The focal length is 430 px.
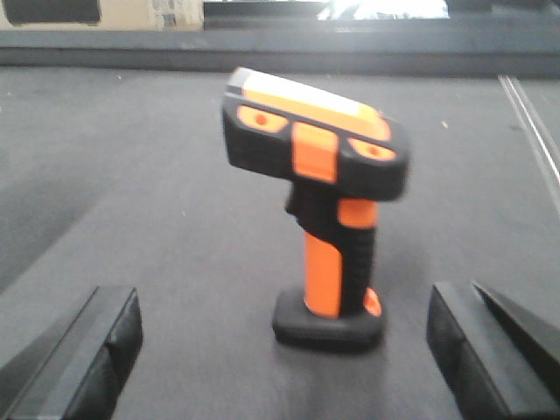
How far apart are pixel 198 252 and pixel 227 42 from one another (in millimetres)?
572

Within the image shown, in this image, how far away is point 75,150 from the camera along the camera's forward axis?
0.62 meters

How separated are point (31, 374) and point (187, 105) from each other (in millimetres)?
698

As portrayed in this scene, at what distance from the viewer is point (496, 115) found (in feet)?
2.05

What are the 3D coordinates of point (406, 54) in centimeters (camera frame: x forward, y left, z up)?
(78.0, -22.5, 25.2)

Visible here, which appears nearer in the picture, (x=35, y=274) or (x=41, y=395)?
(x=41, y=395)

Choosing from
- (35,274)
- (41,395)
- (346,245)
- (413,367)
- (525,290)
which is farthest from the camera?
(35,274)

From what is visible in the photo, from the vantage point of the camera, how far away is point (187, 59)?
0.90m

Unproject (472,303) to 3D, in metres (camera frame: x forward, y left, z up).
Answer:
(0.097, -0.043, -0.024)

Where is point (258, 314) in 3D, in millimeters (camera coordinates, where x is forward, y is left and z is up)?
(341, 17, -93)

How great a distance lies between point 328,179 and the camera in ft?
0.75

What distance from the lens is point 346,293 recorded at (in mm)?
289

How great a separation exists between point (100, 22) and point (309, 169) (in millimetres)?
885

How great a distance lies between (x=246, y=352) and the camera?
31.1 centimetres

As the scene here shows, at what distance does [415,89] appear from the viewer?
0.73 m

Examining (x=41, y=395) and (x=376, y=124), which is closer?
(x=41, y=395)

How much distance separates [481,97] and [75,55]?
830mm

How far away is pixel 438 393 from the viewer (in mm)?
276

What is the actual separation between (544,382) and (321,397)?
227 millimetres

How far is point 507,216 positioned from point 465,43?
0.43m

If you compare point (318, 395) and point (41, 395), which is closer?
point (41, 395)

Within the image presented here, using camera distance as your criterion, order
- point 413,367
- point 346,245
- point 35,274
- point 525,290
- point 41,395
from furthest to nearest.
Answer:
point 35,274 → point 525,290 → point 413,367 → point 346,245 → point 41,395

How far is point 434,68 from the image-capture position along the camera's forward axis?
0.78 metres
